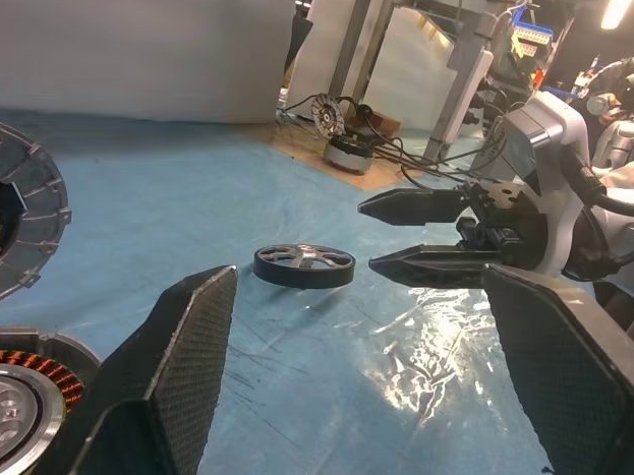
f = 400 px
What is the direct line distance between the surface at 610,214 and the surface at 254,210? [m]
=> 0.335 m
Quick one: depth of the surface at 610,214? [m]
=> 0.238 m
the camera and the surface at 8,341 less than 0.08 m apart? True or false?
=> false
What's the camera depth reading for the surface at 90,246? [m]
=> 0.304 m
How far is the surface at 244,408 to the surface at 8,341? [m]
=> 0.114 m
Which has the larger depth value, the surface at 376,411 or the surface at 254,210?
=> the surface at 254,210
